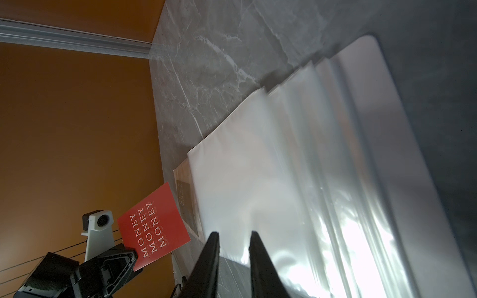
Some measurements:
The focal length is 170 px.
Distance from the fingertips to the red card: 24 cm.
